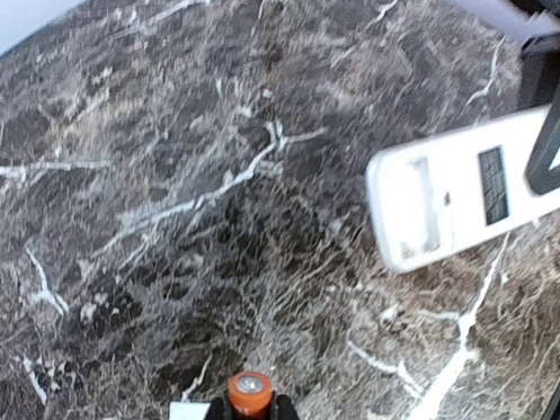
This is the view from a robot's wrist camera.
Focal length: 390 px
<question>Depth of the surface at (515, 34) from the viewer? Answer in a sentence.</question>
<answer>The surface at (515, 34) sits about 18.5 inches away.</answer>
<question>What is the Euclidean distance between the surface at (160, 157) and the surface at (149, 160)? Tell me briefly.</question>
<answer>Estimated: 0.4 inches.</answer>
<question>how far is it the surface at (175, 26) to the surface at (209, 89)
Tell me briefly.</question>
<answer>About 4.8 inches, straight-line.</answer>
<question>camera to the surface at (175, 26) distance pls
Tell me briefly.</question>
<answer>Maybe 16.2 inches.</answer>
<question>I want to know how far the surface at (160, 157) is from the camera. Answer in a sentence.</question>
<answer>The depth is 12.8 inches.</answer>
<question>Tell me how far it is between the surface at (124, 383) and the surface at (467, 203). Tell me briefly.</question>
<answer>Roughly 9.5 inches in a straight line.</answer>
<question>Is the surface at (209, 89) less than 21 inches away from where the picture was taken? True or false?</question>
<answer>True</answer>
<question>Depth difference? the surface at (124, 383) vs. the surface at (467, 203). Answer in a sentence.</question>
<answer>It's 2.9 inches farther away.</answer>
